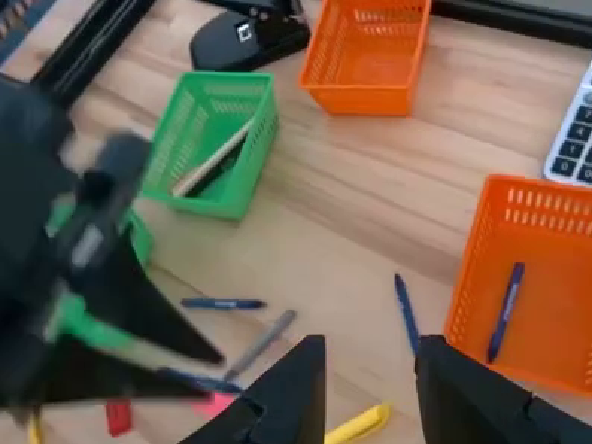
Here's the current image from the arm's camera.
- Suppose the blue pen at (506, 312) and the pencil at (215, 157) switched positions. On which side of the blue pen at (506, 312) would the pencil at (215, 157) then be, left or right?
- Right.
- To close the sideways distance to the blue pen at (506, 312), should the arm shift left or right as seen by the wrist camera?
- Right.
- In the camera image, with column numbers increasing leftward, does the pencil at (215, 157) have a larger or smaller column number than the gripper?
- Larger.
